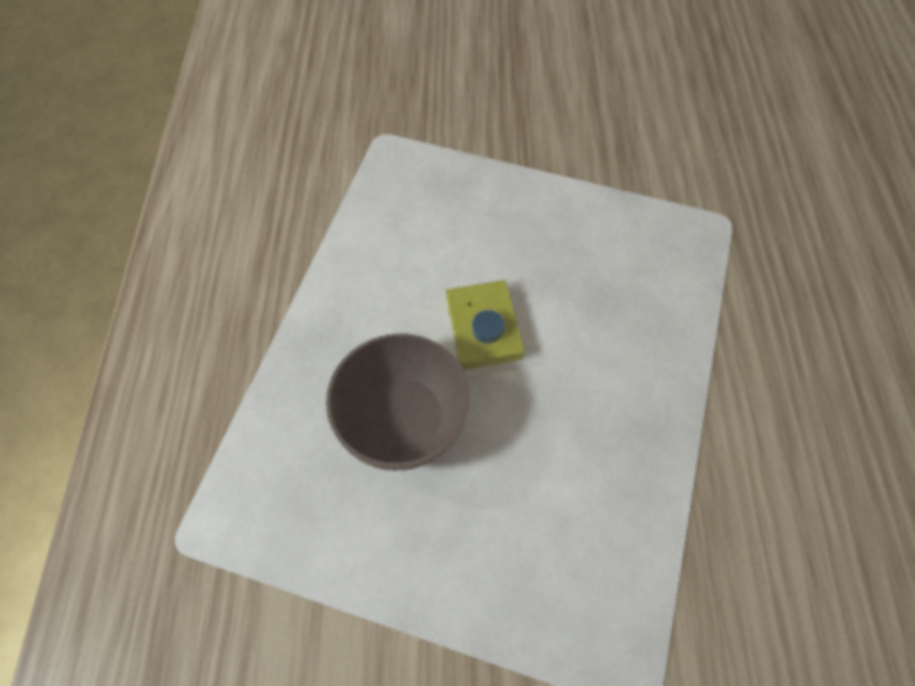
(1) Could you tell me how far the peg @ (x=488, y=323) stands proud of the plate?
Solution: 1 cm
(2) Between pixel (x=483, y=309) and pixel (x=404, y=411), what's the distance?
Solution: 10 cm
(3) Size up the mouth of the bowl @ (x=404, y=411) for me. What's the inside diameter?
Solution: 9 cm
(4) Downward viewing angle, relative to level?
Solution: 63°
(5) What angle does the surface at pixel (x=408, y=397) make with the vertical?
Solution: 90°
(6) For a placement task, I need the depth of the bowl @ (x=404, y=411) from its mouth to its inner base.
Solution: 4 cm
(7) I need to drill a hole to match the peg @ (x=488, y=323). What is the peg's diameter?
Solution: 2 cm
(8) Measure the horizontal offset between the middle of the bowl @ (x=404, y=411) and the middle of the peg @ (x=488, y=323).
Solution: 9 cm
